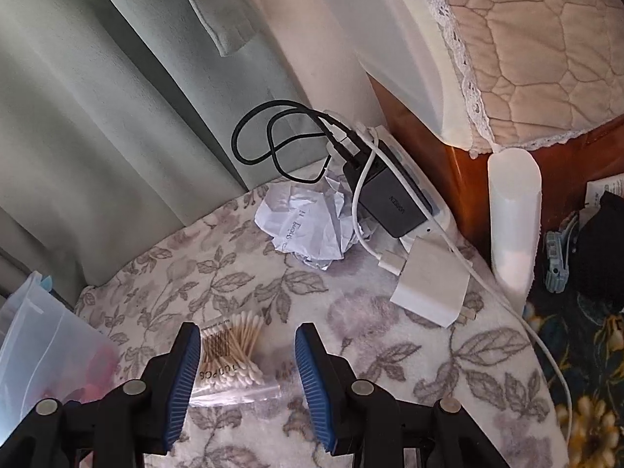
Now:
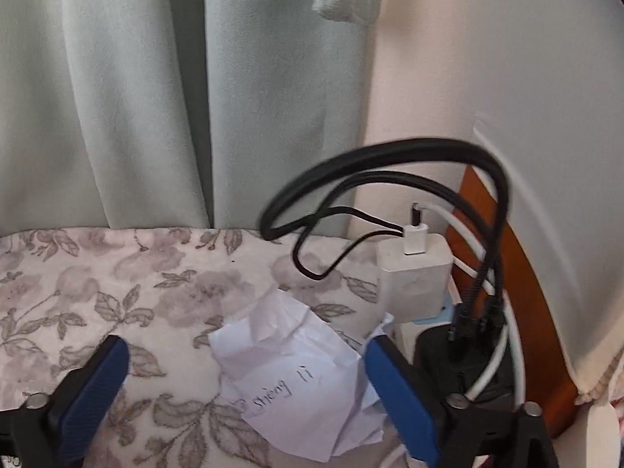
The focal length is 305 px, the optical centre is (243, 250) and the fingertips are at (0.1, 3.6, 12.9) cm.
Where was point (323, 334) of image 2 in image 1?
[302, 193]
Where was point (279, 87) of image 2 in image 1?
[236, 93]
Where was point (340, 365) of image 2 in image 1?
[315, 201]
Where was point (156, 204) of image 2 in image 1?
[207, 194]
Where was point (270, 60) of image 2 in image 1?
[222, 82]
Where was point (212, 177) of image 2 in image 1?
[231, 161]
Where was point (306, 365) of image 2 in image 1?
[301, 210]
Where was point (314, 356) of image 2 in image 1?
[303, 203]
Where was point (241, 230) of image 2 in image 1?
[266, 183]
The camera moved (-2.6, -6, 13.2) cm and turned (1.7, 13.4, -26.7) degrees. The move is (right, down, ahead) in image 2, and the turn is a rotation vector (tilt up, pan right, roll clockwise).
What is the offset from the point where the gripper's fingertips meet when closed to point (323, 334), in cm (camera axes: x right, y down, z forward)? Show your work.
Match in image 1: (302, 193)
Lens distortion: small
Without the rotation = (302, 193) rotated by (-1.7, -13.4, 26.7) degrees = (249, 219)
Parallax in y = 219 − 334 = -115 px
Pixels from centre = 219 − 250 = -31 px
Depth = (focal length × move down − pixels from centre × move ahead) / parallax = (305 × (-6) − (-31) × 13.2) / (-115) = (-1830 − (-409.2)) / (-115) = -1420.8 / (-115) = 12.4 cm
Right of the camera ≈ 3.4 cm
Down from the camera ≈ 3.6 cm
Offset = (right, down, depth) − fingertips = (3.4, 3.6, 12.4) − (0.1, 3.6, 12.9) = (3.3, 0.0, -0.5) cm
Between the fingers? maybe
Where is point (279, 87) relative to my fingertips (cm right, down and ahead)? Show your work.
Match in image 1: (236, 93)
Lens distortion: too large to triangulate
Depth by eye ≈ 18.6 cm
Right of the camera ≈ 2.4 cm
Down from the camera ≈ -11.1 cm
Offset = (right, down, depth) − fingertips = (2.4, -11.1, 18.6) − (0.1, 3.6, 12.9) = (2.3, -14.7, 5.7) cm
Between the fingers? no
